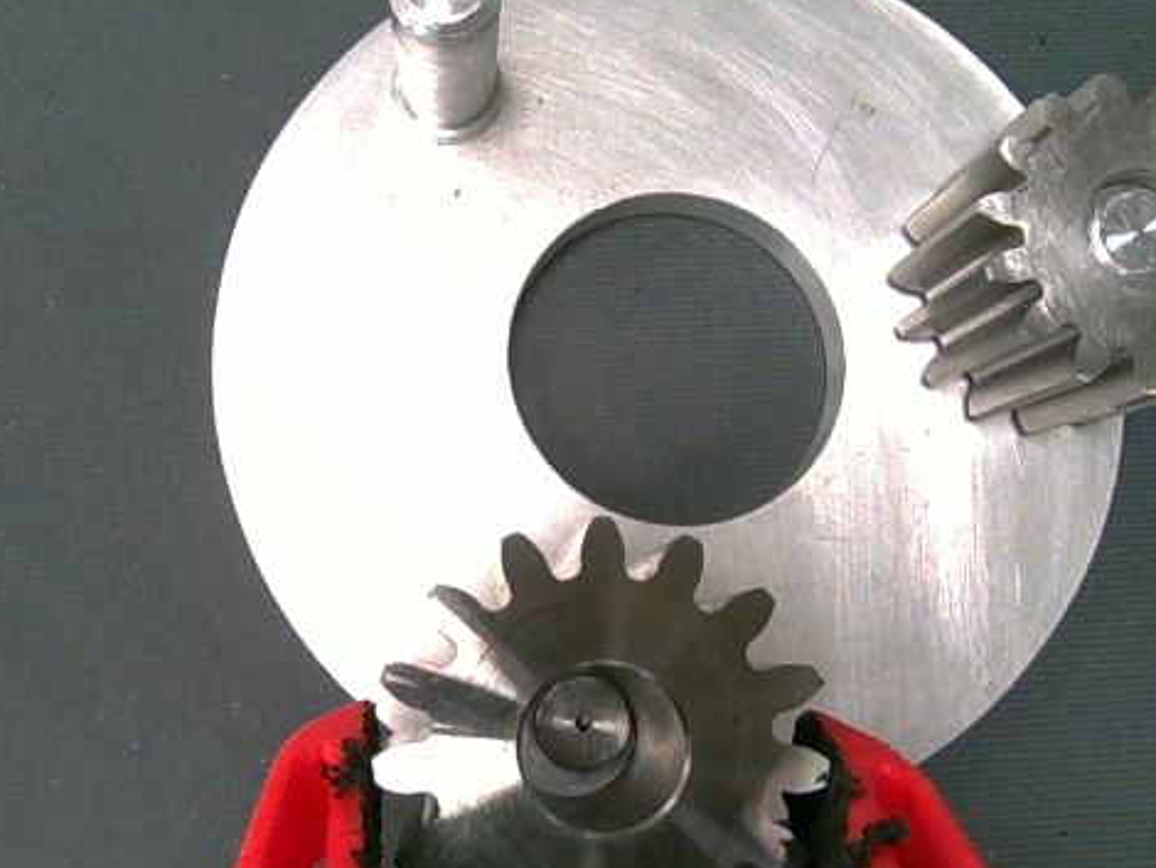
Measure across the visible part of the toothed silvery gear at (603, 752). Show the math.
True span ≈ 3.7 cm
Endpoints: (415, 664), (785, 838)
Apparent span = sqrt((785 - 415)^2 + (838 - 664)^2) = 409 px
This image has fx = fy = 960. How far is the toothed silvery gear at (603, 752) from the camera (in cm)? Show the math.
Distance from the camera = focal length * true span / apparent span = 960 * 3.7 / 409 = 8.7 cm
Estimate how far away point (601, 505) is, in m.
0.142
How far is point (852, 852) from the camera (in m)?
0.078
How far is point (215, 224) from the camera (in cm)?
14.6
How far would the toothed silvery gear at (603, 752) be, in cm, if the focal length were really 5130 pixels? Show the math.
Distance from the camera = focal length * true span / apparent span = 5130 * 3.7 / 409 = 46.4 cm
